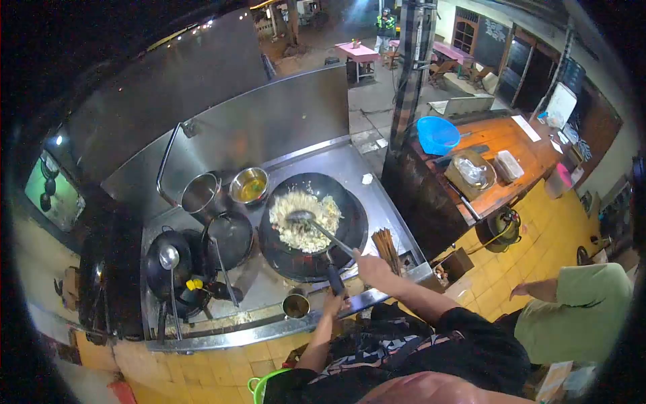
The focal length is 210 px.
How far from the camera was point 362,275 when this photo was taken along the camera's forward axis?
516mm

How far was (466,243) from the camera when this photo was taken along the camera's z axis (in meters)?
1.391

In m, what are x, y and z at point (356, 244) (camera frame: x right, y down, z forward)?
(0.109, 0.169, 0.848)

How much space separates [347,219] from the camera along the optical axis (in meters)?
0.891

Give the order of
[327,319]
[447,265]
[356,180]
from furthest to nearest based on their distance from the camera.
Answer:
[447,265]
[356,180]
[327,319]

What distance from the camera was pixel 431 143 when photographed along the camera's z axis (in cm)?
90.6

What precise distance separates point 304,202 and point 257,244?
29.5cm

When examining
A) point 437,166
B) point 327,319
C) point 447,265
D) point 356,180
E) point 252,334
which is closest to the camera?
point 327,319

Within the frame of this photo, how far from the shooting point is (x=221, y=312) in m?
0.729

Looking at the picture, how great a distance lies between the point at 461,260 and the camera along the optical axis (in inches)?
47.46

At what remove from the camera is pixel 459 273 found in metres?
1.253

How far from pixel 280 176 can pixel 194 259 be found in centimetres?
61.9

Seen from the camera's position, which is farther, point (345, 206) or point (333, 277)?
point (345, 206)

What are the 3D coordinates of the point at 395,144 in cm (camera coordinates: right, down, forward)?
(34.6, -30.7, 102.6)

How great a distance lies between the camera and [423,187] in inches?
37.24

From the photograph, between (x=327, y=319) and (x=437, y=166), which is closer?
(x=327, y=319)

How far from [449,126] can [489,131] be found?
0.406 metres

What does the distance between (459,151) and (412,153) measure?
24.4 centimetres

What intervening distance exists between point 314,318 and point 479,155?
105.7cm

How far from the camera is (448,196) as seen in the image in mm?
821

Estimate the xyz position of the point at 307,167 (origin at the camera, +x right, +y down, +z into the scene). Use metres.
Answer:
(-0.121, -0.188, 1.090)

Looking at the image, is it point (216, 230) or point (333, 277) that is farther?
point (216, 230)

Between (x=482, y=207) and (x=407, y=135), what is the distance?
1.623ft
